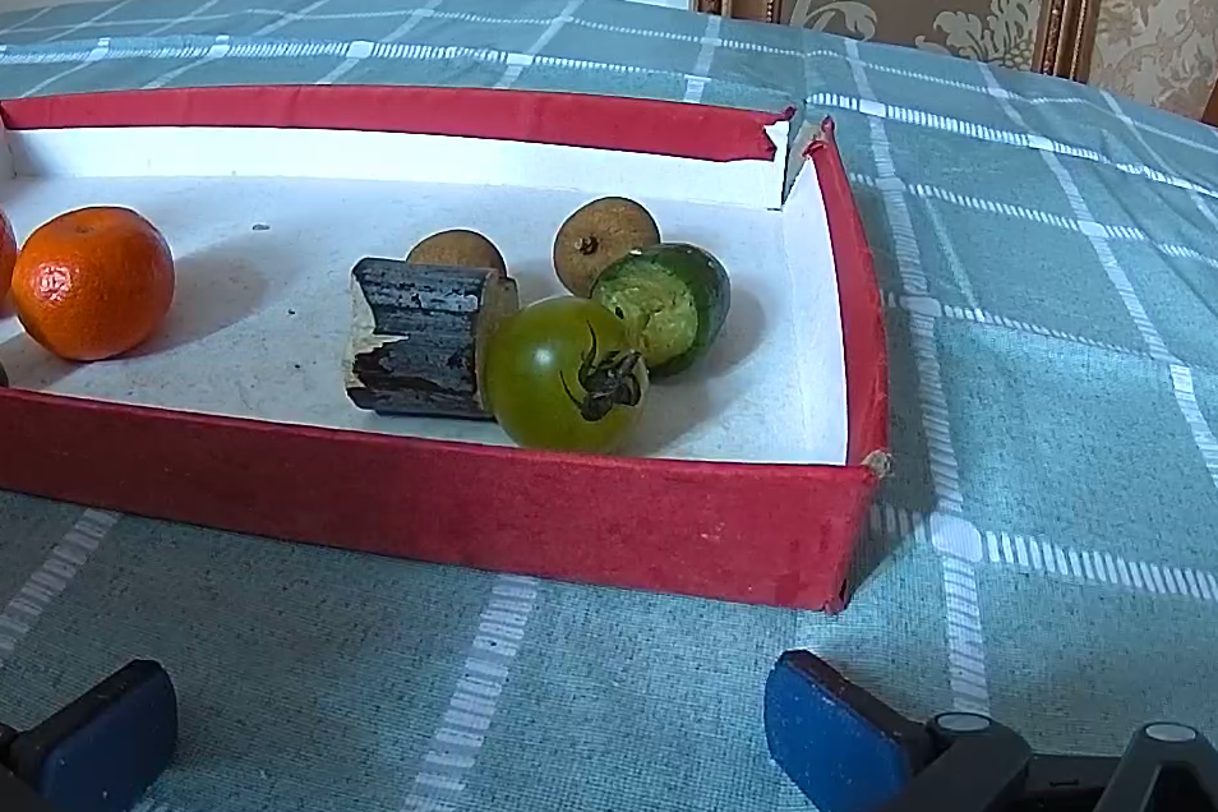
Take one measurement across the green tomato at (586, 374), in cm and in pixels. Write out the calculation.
Physical size ~ 3.3 cm
Edges: (484, 374), (645, 374)
Size in the image = 645 - 484 = 161 px
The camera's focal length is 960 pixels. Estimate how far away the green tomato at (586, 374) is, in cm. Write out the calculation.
Distance from the camera = focal length * physical size / size in the image = 960 * 3.3 / 161 = 19.7 cm
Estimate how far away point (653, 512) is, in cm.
16.0
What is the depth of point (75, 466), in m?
0.184
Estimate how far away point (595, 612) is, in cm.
17.3
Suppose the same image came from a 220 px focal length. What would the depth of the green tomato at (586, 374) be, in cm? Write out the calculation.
Distance from the camera = focal length * physical size / size in the image = 220 * 3.3 / 161 = 4.5 cm
